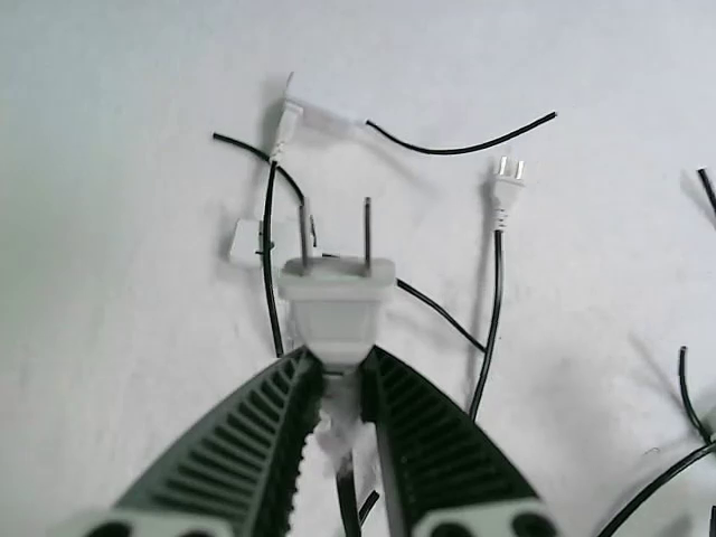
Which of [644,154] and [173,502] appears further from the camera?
[644,154]

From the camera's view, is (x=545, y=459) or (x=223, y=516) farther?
(x=545, y=459)

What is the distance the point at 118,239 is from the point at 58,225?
36 millimetres

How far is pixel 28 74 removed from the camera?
12.69 inches

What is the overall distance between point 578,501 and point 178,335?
0.893 ft

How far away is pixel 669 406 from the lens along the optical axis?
1.102ft

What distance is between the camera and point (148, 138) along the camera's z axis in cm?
32.5

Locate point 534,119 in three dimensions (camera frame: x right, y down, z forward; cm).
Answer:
(12.7, -9.8, 34.6)

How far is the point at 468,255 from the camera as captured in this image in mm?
333

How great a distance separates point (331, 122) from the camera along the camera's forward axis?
0.33 meters

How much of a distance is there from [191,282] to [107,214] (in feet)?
0.22

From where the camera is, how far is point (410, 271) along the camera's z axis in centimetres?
33.0

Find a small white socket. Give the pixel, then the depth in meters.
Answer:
(243, 242), 0.320 meters

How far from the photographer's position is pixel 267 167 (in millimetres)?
335

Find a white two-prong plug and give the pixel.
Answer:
(336, 295)

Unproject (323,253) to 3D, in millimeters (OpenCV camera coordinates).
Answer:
(-15, -7, 325)

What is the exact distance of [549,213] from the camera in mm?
341

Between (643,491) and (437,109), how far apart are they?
0.28 m
